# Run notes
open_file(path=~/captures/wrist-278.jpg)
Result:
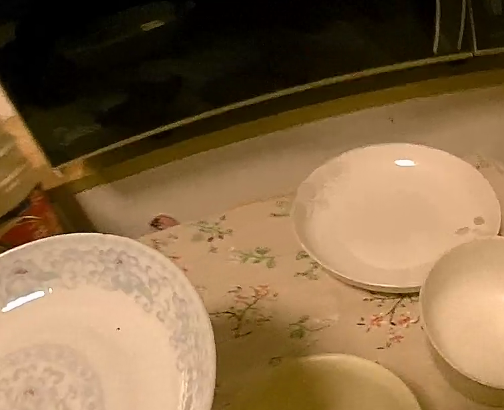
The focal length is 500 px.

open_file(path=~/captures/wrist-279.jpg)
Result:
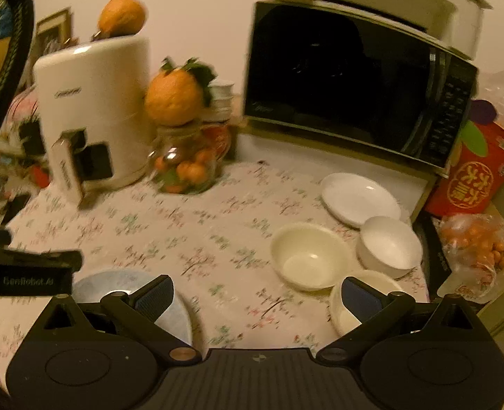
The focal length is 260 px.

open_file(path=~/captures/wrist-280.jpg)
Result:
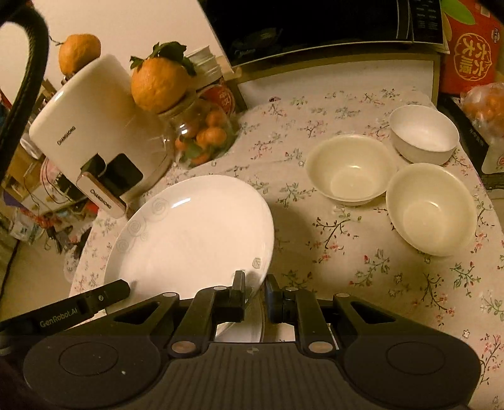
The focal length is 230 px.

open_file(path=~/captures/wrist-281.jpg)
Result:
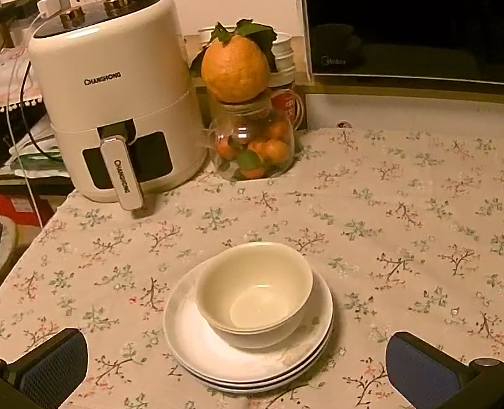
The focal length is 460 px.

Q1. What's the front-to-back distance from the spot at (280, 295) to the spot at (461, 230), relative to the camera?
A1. 0.095 m

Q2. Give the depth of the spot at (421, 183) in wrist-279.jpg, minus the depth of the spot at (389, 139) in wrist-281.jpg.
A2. -0.261 m

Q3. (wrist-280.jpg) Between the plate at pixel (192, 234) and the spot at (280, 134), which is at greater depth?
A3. the spot at (280, 134)

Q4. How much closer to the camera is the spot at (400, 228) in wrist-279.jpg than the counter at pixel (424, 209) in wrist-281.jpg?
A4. 0.234 m

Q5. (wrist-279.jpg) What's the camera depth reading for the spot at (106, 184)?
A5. 0.440 m

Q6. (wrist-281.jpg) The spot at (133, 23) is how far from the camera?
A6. 0.572 m

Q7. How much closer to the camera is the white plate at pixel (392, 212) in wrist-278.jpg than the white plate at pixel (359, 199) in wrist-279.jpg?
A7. 0.101 m

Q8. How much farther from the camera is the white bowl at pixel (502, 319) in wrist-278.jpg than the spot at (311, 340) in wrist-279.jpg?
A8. 0.042 m

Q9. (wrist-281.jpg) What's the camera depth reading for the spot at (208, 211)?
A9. 0.663 m

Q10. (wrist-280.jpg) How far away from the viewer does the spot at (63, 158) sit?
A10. 0.324 m

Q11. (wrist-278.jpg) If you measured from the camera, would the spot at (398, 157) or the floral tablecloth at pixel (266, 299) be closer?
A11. the floral tablecloth at pixel (266, 299)

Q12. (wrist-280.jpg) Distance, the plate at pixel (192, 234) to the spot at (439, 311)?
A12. 0.259 m

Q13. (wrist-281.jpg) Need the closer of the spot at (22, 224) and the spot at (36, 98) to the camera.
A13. the spot at (36, 98)

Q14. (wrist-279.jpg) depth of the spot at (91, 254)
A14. 0.333 m

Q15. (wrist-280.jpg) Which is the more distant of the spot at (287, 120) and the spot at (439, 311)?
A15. the spot at (287, 120)

